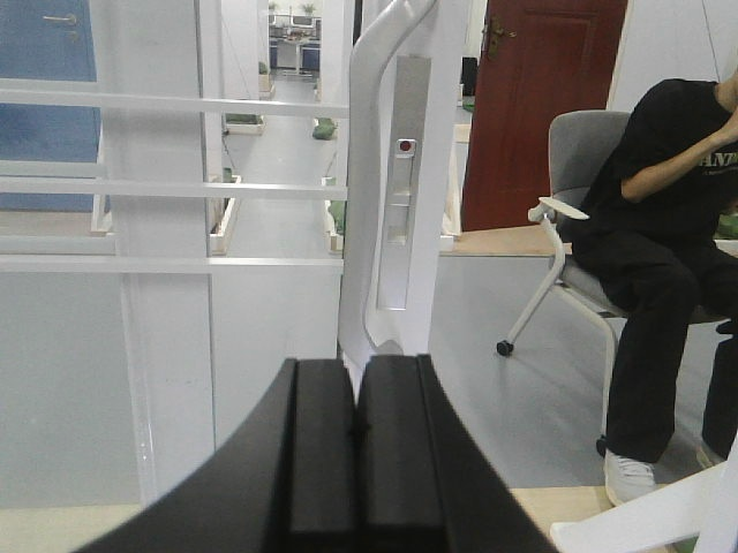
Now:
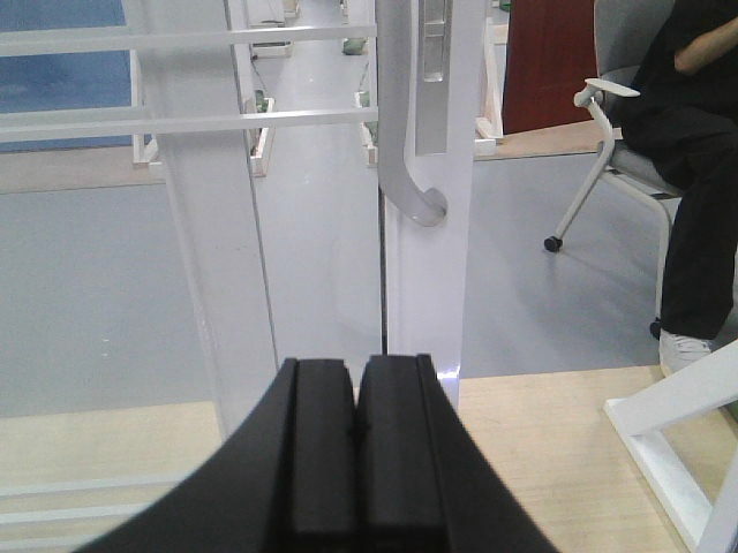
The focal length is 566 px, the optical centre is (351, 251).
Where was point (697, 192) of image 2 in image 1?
[640, 318]
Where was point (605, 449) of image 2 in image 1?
out of view
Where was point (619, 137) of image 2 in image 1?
[570, 252]
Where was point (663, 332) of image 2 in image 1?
[608, 452]
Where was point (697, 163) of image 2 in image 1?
[640, 289]
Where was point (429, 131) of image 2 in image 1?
[390, 288]
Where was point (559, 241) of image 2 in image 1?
[511, 346]
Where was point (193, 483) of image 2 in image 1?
on the gripper
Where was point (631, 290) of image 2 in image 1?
[578, 403]
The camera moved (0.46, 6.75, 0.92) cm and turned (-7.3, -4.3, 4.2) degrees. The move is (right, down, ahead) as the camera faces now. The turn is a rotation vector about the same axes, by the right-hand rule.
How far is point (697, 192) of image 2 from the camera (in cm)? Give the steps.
In image 1: (640, 318)
Lens distortion: small
With the camera's turn undone = (640, 318) rotated by (7.3, 4.3, -4.2) degrees = (696, 223)
Disparity in y = 223 − 192 = 31 px
Pixels from centre = 223 − 251 = -28 px
Depth = (focal length × move down − pixels from centre × move ahead) ÷ disparity = (566 × 6.75 − (-28) × 0.92) ÷ 31 = (3820.5 − (-25.76)) ÷ 31 = 3846.26 ÷ 31 = 124.1 cm
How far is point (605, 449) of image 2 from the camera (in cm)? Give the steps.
In image 1: out of view, so can't triangulate
Depth by eye ≈ 119.2 cm
